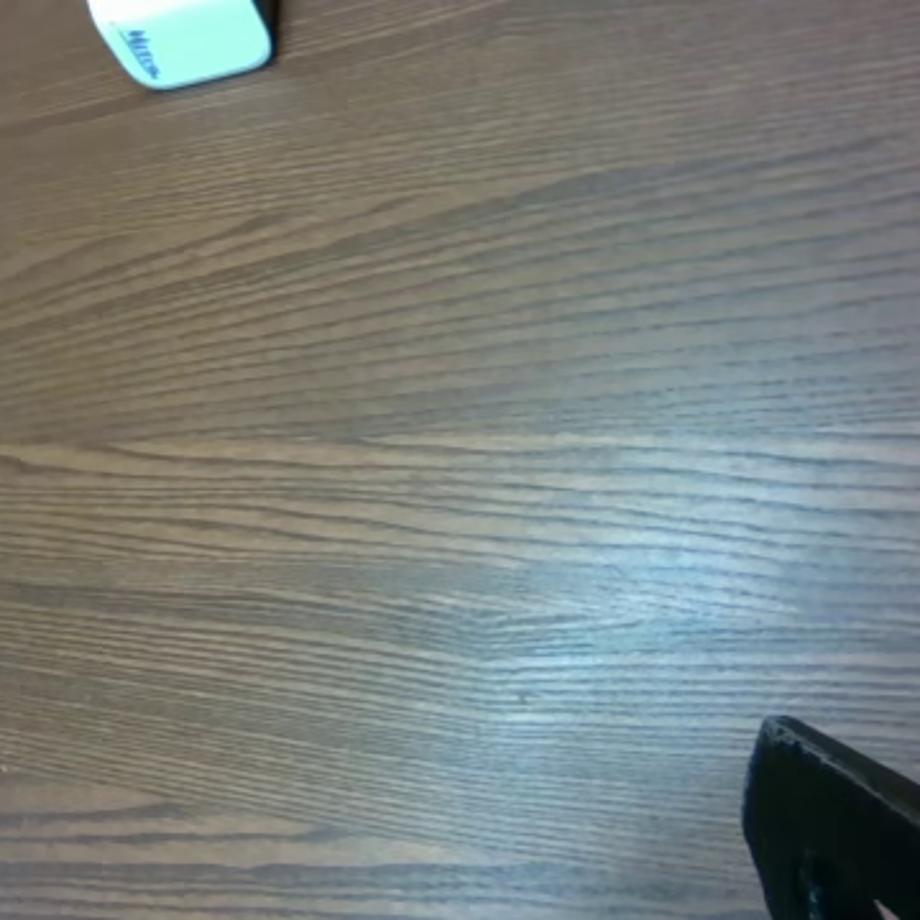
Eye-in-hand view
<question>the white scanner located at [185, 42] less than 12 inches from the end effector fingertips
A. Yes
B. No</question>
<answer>B</answer>
